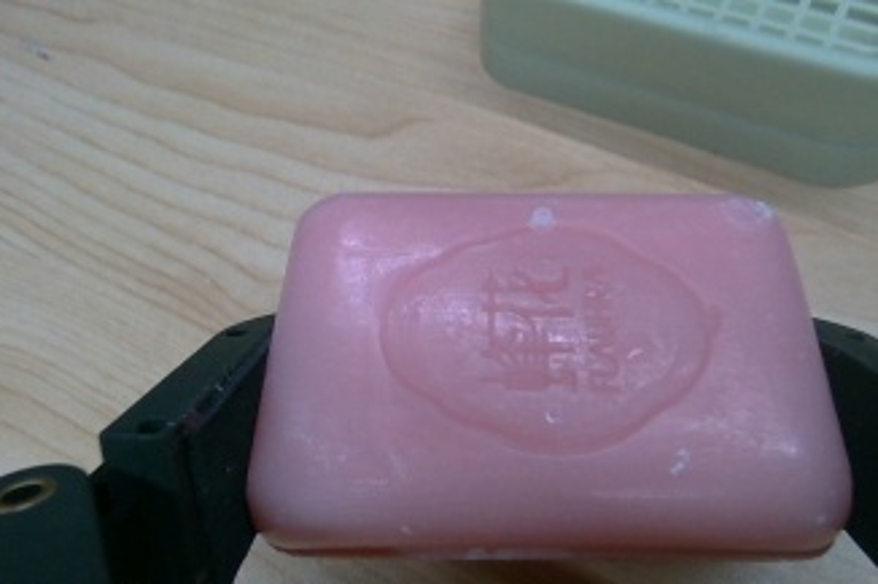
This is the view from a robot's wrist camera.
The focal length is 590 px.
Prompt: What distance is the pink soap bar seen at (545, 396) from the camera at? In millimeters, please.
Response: about 71 mm

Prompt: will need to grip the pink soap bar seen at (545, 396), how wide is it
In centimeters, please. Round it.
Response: about 5 cm

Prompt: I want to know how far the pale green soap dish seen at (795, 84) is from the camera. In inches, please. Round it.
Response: about 5 in

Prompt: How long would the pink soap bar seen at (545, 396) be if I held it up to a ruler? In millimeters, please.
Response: about 72 mm

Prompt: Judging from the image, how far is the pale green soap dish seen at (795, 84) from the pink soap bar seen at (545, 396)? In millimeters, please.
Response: about 112 mm

